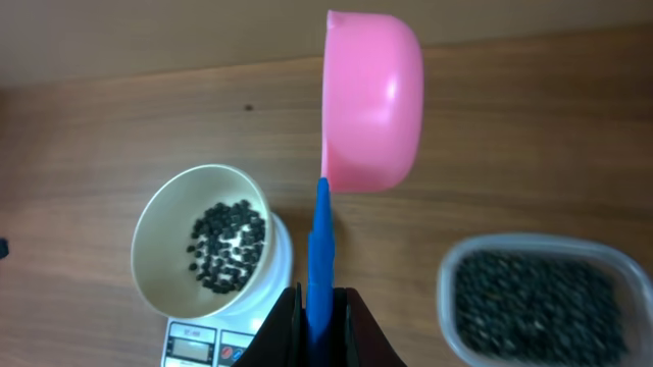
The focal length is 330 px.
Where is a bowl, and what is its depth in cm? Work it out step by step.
Position in the image: (211, 184)
Edges: (178, 175), (223, 309)
Apparent span = √((223 − 178)² + (309 − 175)²) = 141 px
Physical span ≈ 16.4 cm
Distance = focal length × physical span / apparent span = 330 × 16.4 / 141 = 38.4 cm
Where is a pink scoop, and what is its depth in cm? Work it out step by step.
Position in the image: (372, 90)
Edges: (322, 101), (422, 102)
Apparent span = √((422 − 322)² + (102 − 101)²) = 100 px
Physical span ≈ 3.4 cm
Distance = focal length × physical span / apparent span = 330 × 3.4 / 100 = 11.2 cm
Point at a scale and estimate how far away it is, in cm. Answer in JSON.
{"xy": [207, 342], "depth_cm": 39.5}
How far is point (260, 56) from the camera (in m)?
0.549
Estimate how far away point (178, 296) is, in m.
0.375
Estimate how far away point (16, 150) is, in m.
0.658
